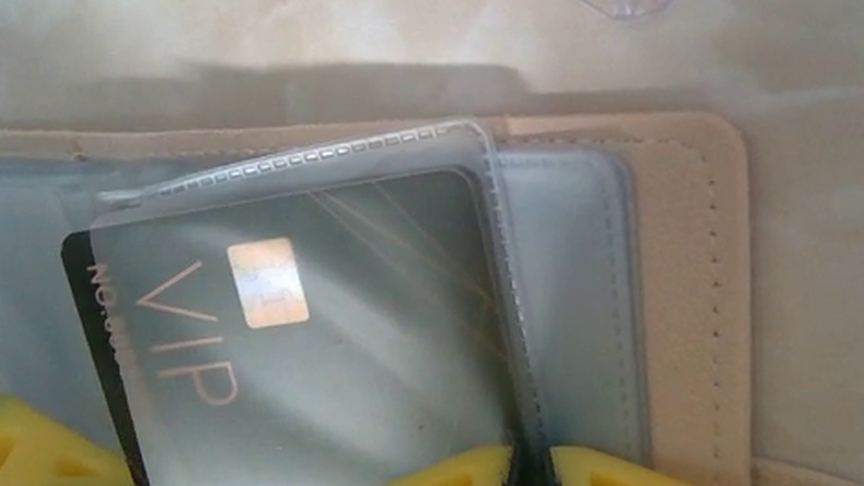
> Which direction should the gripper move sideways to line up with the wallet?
right
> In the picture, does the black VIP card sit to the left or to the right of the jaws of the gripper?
left
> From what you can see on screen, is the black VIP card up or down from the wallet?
down
